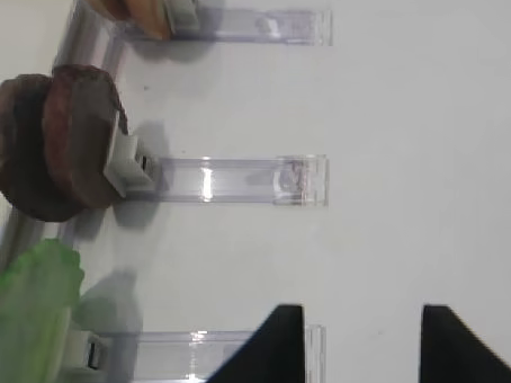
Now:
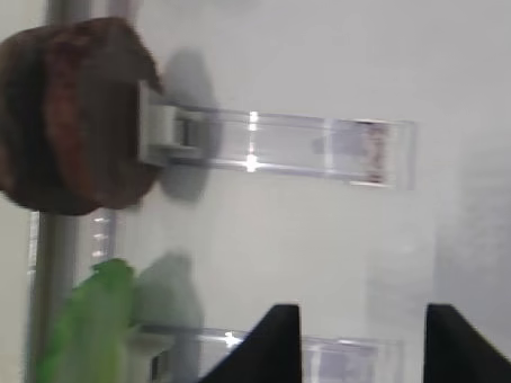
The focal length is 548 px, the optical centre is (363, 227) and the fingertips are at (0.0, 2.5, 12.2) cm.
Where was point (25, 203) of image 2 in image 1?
[7, 188]
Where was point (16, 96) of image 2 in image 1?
[21, 106]
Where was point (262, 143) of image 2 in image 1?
[206, 180]
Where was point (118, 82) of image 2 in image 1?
[99, 117]
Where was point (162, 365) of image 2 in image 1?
[99, 359]
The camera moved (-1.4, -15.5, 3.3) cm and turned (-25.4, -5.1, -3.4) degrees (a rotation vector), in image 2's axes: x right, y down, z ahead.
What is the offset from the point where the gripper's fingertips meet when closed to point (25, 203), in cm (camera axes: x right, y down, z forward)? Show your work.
Same point in image 1: (7, 188)
Lens distortion: small
With the camera's turn undone = (7, 188) rotated by (25.4, 5.1, 3.4) degrees = (37, -96)
Parallax in y = -96 - 203 = -299 px
Pixels from centre = -96 - 227 = -323 px
Depth = (focal length * move down - pixels from centre * move ahead) / parallax = (548 * (-15.5) - (-323) * 3.3) / (-299) = (-8494 - (-1065.9)) / (-299) = -7428.1 / (-299) = 24.8 cm
Right of the camera: about -15.1 cm
Down from the camera: about -1.1 cm
Offset = (right, down, depth) - fingertips = (-15.1, -1.1, 24.8) - (0.0, 2.5, 12.2) = (-15.1, -3.6, 12.6) cm
Between the fingers? no
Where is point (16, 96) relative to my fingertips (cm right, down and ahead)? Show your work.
Same point in image 1: (21, 106)
Lens distortion: small
With the camera's turn undone = (21, 106) rotated by (25.4, 5.1, 3.4) degrees = (32, -207)
Parallax in y = -207 - 96 = -303 px
Pixels from centre = -207 - 227 = -434 px
Depth = (focal length * move down - pixels from centre * move ahead) / parallax = (548 * (-15.5) - (-434) * 3.3) / (-303) = (-8494 - (-1432.2)) / (-303) = -7061.8 / (-303) = 23.3 cm
Right of the camera: about -14.6 cm
Down from the camera: about -5.5 cm
Offset = (right, down, depth) - fingertips = (-14.6, -5.5, 23.3) - (0.0, 2.5, 12.2) = (-14.6, -8.0, 11.1) cm
Between the fingers? no
